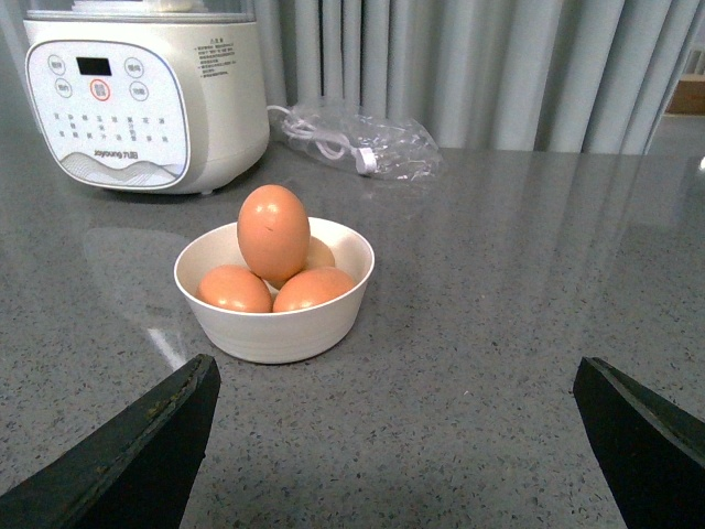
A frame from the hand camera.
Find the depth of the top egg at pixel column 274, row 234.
The top egg at pixel column 274, row 234 sits about 24.4 centimetres away.
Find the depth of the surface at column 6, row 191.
The surface at column 6, row 191 sits about 48.3 centimetres away.
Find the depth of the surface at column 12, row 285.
The surface at column 12, row 285 sits about 32.3 centimetres away.
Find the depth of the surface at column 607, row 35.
The surface at column 607, row 35 sits about 57.9 centimetres away.
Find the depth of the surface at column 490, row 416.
The surface at column 490, row 416 sits about 22.4 centimetres away.
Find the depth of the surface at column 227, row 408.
The surface at column 227, row 408 sits about 22.7 centimetres away.
